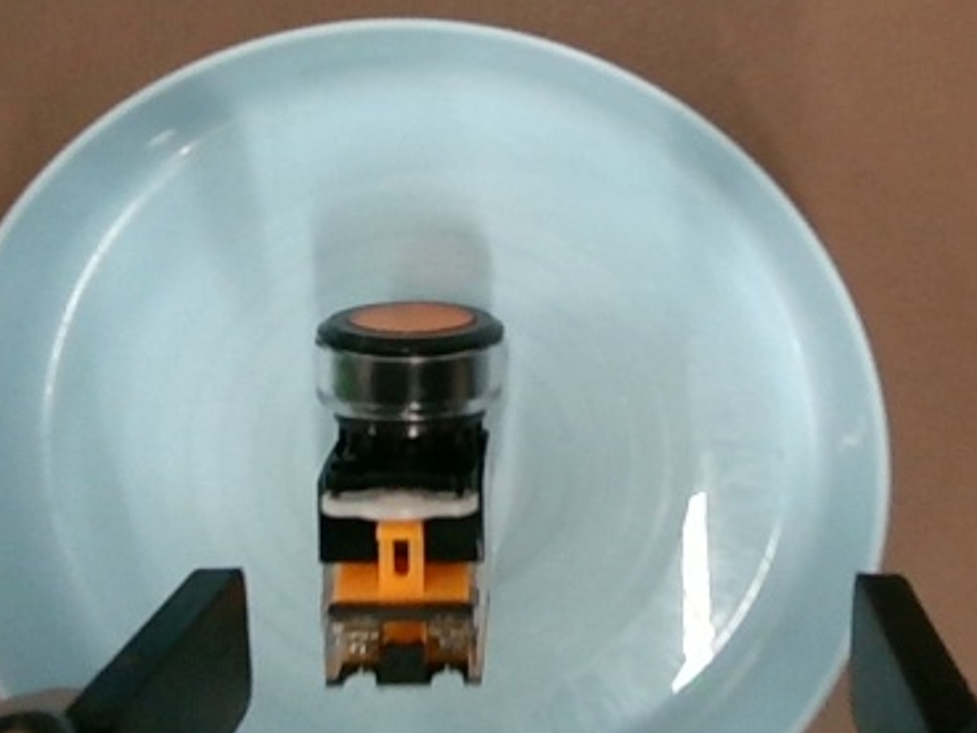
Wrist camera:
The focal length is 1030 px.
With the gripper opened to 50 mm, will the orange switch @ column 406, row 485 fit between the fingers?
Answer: Yes
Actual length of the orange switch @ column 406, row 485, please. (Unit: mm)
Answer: Roughly 70 mm
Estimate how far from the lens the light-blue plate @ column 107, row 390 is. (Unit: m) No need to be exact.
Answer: Roughly 0.21 m
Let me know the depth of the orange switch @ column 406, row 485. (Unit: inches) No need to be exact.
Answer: Roughly 7 in
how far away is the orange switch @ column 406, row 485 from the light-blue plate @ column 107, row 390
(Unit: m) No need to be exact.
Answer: Roughly 0.07 m
